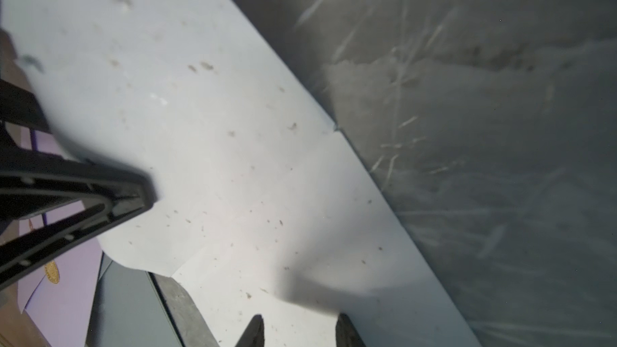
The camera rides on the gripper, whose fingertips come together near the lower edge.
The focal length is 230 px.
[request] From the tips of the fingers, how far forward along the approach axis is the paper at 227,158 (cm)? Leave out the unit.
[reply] 2.3
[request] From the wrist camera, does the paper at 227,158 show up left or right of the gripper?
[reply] left
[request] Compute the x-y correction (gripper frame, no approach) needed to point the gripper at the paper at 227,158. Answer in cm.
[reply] left by 2.9 and up by 6.1
